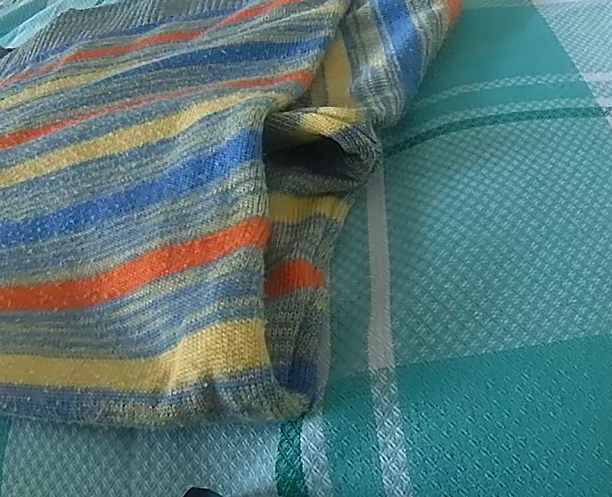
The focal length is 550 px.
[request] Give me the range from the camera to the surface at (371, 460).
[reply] Maybe 9.3 cm.
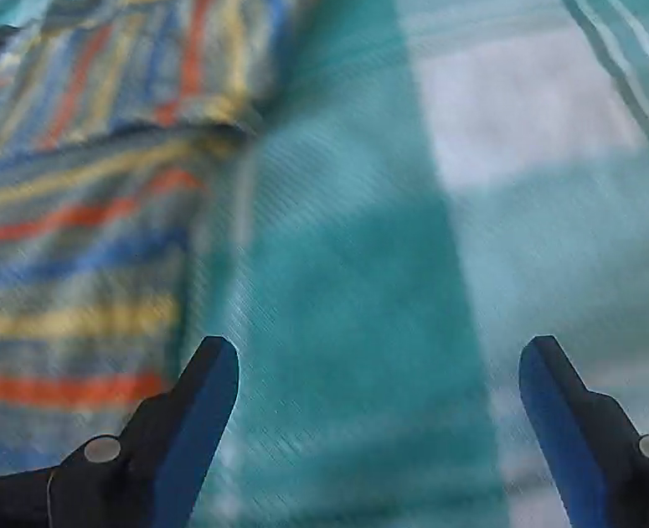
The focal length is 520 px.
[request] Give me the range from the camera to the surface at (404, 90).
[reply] Maybe 19.1 cm.
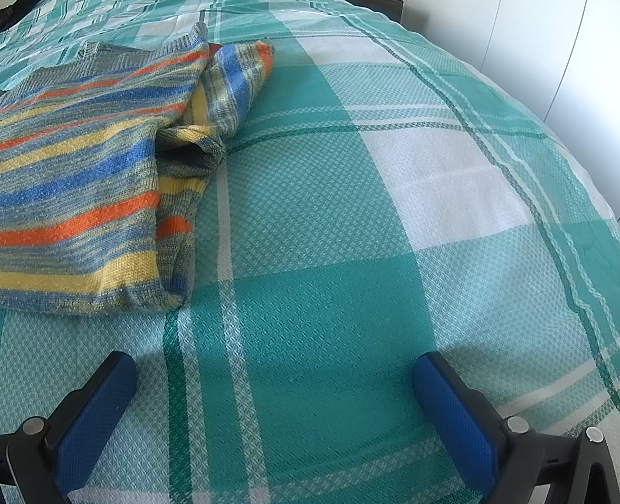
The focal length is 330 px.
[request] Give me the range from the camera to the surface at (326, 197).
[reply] Maybe 13.3 cm.
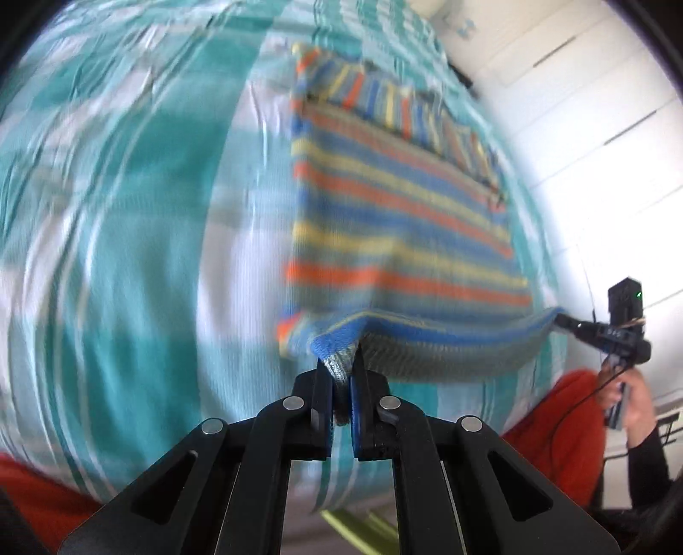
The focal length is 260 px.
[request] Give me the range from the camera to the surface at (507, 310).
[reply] Maybe 27.3 cm.
